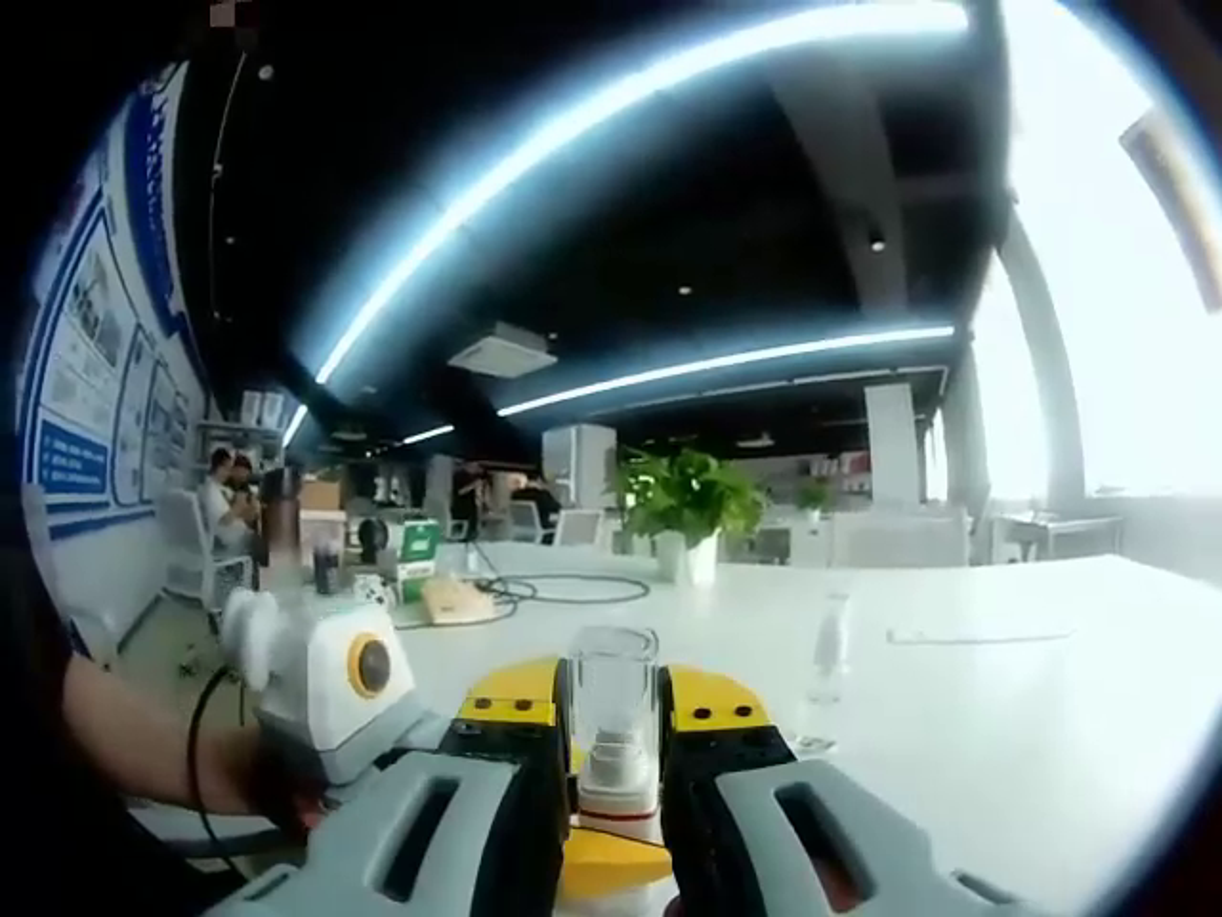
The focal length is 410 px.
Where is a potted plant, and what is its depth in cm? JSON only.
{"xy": [684, 497], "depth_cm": 85.9}
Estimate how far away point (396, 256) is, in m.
2.277
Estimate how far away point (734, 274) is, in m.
2.723
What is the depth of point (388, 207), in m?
1.829
